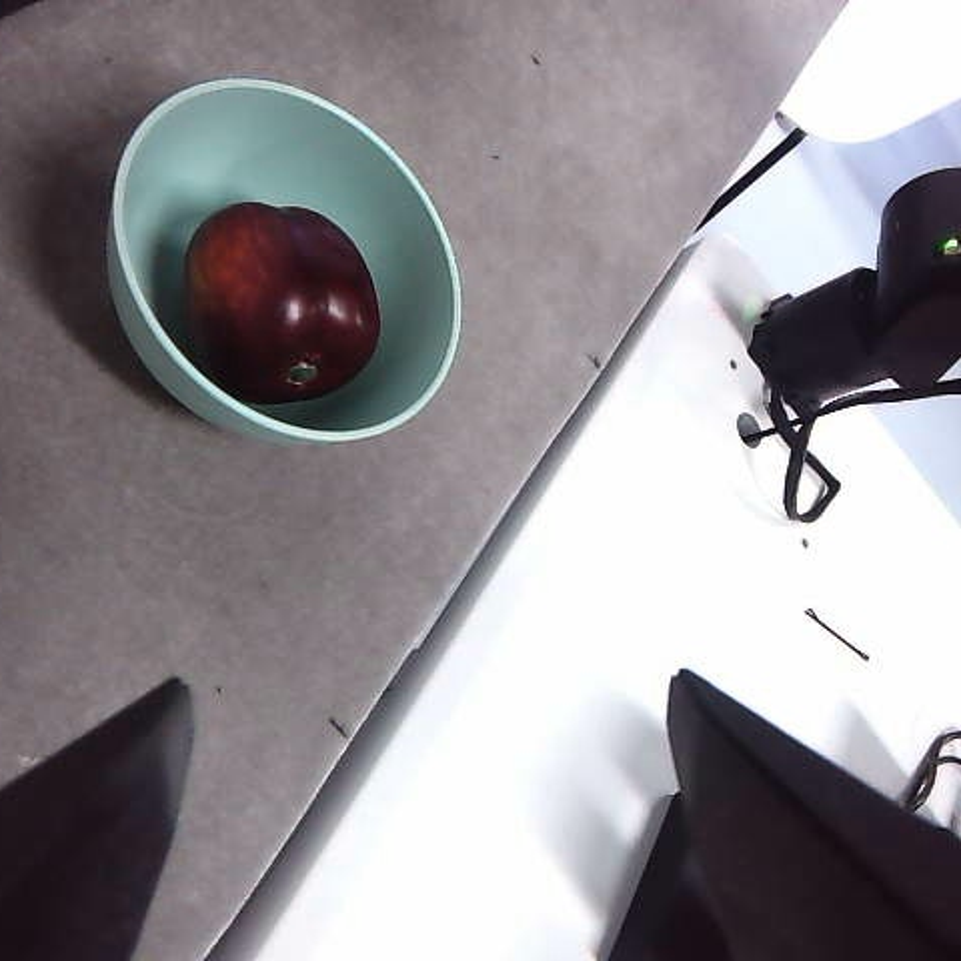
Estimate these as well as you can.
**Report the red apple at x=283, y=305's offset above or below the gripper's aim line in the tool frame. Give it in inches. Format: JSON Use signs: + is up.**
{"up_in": 0.9}

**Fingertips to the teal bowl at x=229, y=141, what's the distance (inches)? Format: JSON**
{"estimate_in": 9.5}

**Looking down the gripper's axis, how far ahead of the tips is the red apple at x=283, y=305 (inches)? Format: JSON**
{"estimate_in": 7.0}

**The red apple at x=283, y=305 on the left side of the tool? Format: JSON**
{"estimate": true}

